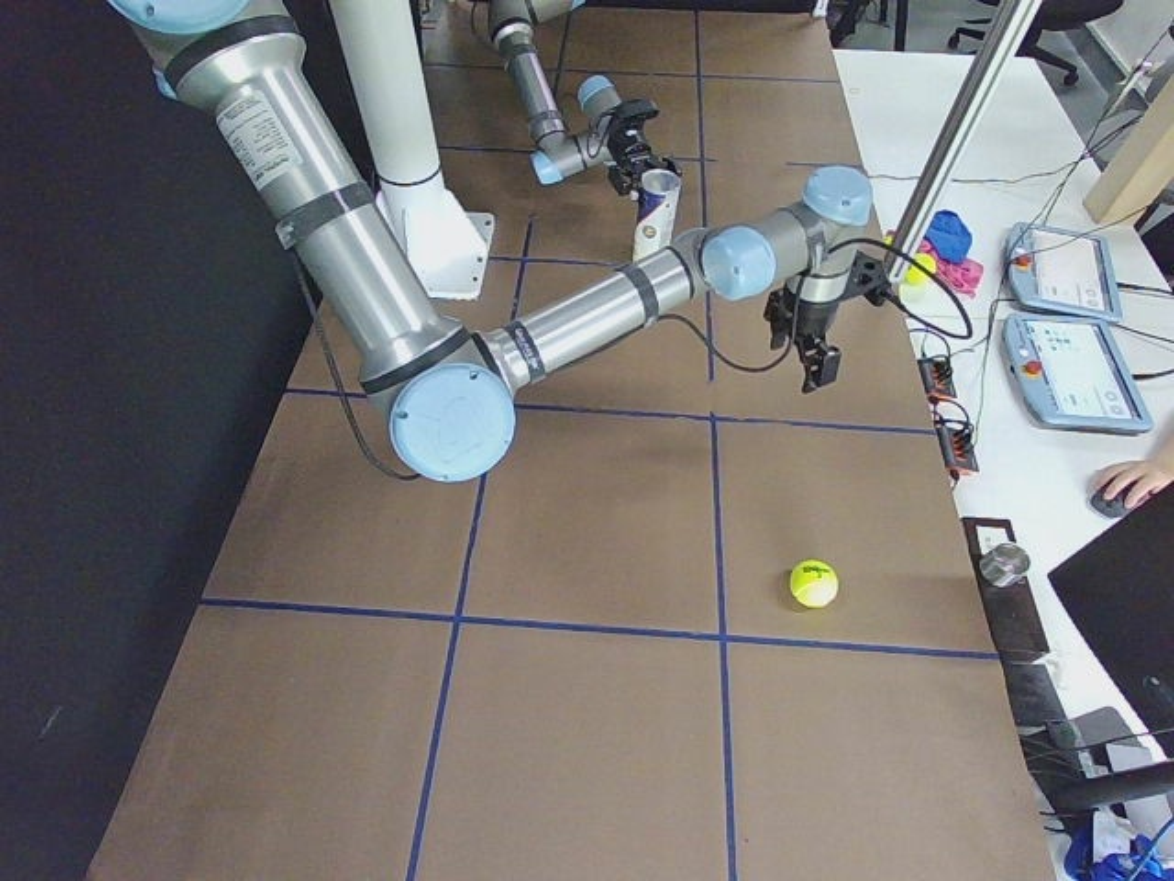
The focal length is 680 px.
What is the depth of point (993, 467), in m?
1.299
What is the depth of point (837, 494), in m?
1.148
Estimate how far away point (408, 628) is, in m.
1.012
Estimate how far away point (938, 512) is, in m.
1.124
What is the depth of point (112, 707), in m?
1.010
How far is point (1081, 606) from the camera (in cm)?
96.4
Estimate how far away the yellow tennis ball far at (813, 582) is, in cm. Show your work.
Endpoints: (789, 582), (837, 582)
Real size ≈ 6.8 cm
Apparent size = 837 - 789 = 48 px
Depth = focal length · real size / apparent size = 680 · 6.8 / 48 = 96.3 cm
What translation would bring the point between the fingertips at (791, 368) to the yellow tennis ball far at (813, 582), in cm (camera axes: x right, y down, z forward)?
2.8, 31.7, -1.3
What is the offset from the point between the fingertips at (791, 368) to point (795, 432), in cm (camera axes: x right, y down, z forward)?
7.0, 9.6, 20.8
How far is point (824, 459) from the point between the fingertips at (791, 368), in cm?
25.2
